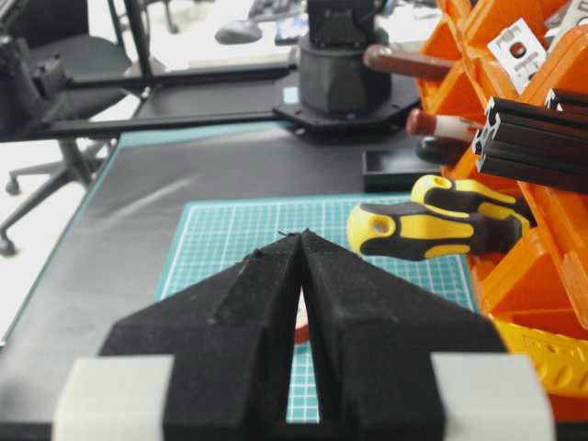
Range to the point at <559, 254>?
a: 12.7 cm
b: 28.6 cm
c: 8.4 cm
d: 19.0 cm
d
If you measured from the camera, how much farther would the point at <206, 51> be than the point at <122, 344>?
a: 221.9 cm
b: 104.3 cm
b
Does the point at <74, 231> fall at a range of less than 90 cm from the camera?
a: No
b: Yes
b
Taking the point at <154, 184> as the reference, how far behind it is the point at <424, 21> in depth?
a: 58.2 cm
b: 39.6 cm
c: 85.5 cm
b
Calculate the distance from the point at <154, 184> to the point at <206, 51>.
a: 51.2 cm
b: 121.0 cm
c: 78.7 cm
a
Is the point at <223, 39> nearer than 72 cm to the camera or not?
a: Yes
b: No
b
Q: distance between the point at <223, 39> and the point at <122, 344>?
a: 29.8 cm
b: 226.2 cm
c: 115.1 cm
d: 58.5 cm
c
